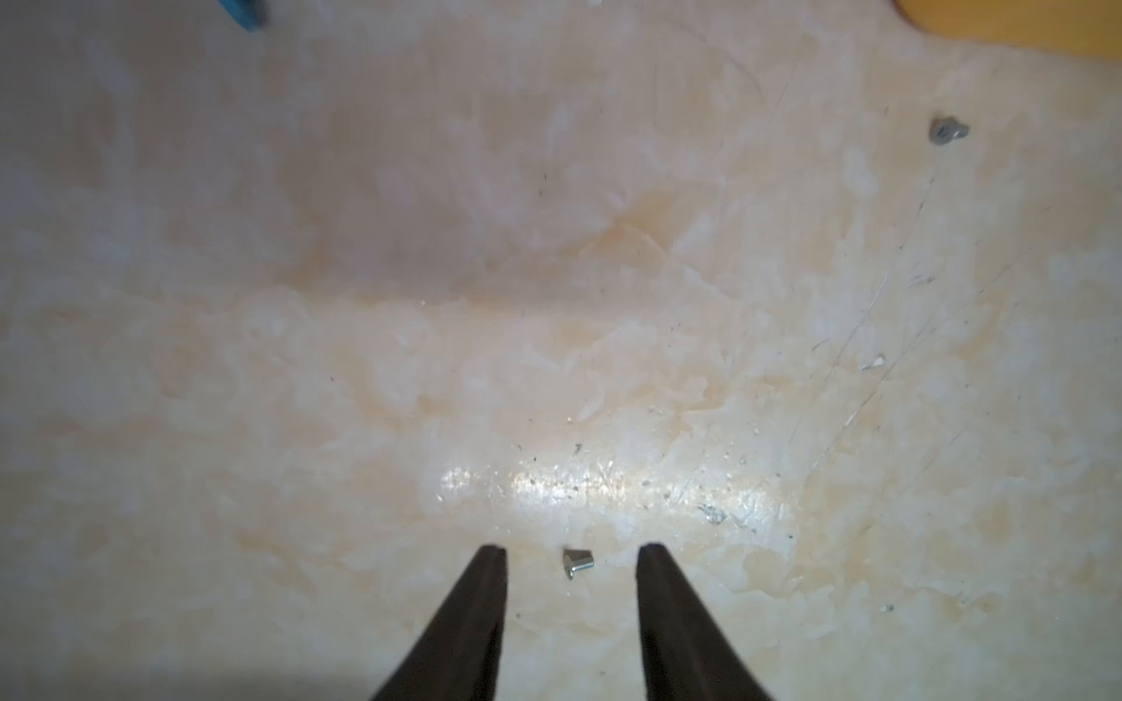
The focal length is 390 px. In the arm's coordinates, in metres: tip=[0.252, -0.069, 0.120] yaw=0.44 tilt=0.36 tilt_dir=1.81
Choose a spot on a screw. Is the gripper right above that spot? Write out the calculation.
Screw: pixel (584, 565)
Going straight down, the gripper lands at: (550, 423)
Error right in the picture ≈ 0.017 m
Error up in the picture ≈ -0.076 m
Picture right, in the arm's axes = (cos(yaw), sin(yaw)) = (cos(0.44), sin(0.44)) = (0.905, 0.426)
Picture up, in the arm's axes = (-sin(yaw), cos(yaw)) = (-0.426, 0.905)
Move = error right * picture right + error up * picture up = 0.017 * (0.905, 0.426) + (-0.076) * (-0.426, 0.905) = (0.048, -0.062) m
Goal = tip + move = (0.252, -0.069) + (0.048, -0.062) = (0.300, -0.131) m
Distance to move = sqrt(0.048^2 + (-0.062)^2) = 0.078 m
Lined up (within 0.02 m)? 0.078 >= 0.02, so no
